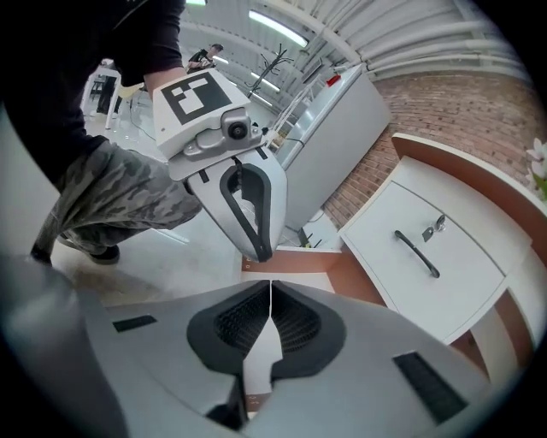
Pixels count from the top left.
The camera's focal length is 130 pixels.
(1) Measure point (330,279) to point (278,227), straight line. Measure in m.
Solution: Approximately 0.364m.
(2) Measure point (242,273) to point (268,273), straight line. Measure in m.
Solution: Approximately 0.076m.
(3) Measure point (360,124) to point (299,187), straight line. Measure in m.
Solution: Approximately 0.755m.
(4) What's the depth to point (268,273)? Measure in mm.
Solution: Its depth is about 357mm.
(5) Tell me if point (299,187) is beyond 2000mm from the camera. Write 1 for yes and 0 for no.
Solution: 0
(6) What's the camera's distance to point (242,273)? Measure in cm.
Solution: Somewhere near 33.7cm.
